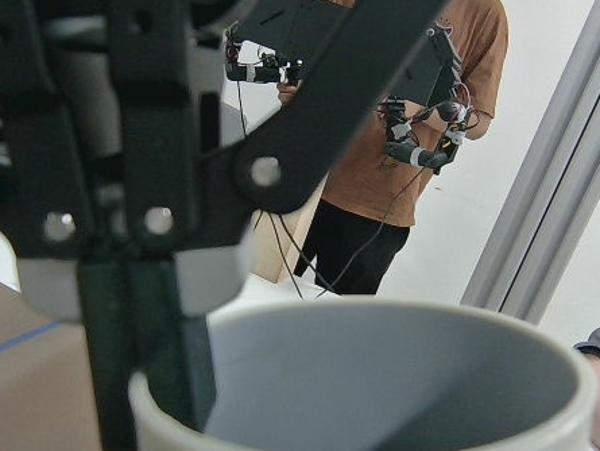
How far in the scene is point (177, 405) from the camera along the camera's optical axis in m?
0.113

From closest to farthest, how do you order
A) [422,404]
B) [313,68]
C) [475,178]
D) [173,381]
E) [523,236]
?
[313,68], [173,381], [422,404], [523,236], [475,178]

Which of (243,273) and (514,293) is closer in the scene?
(243,273)

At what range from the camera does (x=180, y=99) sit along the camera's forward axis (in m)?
0.087

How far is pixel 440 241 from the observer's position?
2.439 meters

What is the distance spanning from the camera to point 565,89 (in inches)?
17.92

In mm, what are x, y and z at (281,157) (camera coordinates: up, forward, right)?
(10, 93, -3)

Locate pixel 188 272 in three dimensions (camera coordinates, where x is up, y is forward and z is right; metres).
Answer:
(-0.007, 0.099, -0.018)

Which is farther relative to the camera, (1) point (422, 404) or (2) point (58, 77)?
(1) point (422, 404)

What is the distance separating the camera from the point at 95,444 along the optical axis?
51.9 centimetres

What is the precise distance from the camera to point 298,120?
0.090 meters

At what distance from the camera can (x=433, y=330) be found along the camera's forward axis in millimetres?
150

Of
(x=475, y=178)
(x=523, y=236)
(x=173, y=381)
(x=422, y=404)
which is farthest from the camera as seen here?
(x=475, y=178)

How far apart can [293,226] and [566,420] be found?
114.5 cm

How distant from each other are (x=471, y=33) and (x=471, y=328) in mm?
1544

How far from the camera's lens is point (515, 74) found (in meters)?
2.243

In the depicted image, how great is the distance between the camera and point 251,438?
0.151 meters

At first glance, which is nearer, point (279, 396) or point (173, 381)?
point (173, 381)

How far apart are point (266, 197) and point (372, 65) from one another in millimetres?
25

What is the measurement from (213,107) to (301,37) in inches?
43.72

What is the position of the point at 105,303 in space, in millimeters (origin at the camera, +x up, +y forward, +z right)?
(-13, 102, -31)

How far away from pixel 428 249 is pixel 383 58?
2426 mm

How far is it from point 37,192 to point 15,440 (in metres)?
0.471
